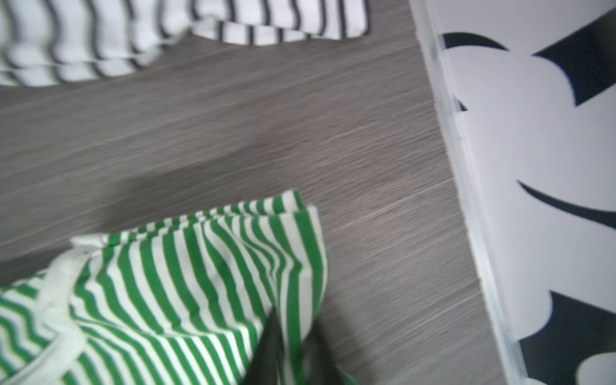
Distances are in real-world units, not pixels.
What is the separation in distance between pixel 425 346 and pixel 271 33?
233 mm

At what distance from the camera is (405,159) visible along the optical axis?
0.159m

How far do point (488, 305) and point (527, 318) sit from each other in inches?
1.82

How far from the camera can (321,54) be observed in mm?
145

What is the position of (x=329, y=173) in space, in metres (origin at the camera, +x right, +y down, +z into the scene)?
(0.019, -0.013, 0.147)

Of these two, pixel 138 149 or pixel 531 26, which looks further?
pixel 531 26

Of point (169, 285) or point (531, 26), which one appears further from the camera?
point (531, 26)

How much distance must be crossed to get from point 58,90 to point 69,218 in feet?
0.216

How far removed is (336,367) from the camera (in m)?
0.062

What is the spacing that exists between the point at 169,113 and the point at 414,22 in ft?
0.597

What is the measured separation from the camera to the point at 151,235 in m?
0.119

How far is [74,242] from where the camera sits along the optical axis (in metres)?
0.119

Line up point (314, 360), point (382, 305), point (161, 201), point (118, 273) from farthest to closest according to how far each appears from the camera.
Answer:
point (382, 305)
point (161, 201)
point (118, 273)
point (314, 360)

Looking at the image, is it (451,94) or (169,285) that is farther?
(451,94)

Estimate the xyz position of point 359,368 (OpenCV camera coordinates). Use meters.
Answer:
(0.041, 0.116, 0.153)

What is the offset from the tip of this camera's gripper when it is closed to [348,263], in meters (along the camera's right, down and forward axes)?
(0.032, -0.005, 0.055)

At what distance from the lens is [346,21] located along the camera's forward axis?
142mm

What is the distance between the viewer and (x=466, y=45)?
17.5 centimetres

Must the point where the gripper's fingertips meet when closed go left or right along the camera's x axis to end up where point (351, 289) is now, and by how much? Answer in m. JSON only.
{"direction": "right", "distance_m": 0.034}

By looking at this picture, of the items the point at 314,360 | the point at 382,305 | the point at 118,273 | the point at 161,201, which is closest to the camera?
the point at 314,360

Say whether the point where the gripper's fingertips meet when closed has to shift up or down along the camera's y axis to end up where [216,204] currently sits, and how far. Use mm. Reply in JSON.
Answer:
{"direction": "up", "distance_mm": 44}

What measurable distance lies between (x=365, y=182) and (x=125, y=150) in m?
0.150

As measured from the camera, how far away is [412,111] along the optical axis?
6.31 inches

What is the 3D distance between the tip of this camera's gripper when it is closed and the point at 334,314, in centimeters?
6.4

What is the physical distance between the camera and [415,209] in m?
0.161

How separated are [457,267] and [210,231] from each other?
183 millimetres

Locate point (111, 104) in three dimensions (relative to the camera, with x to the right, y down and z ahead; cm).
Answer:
(-10.8, -4.7, 12.2)
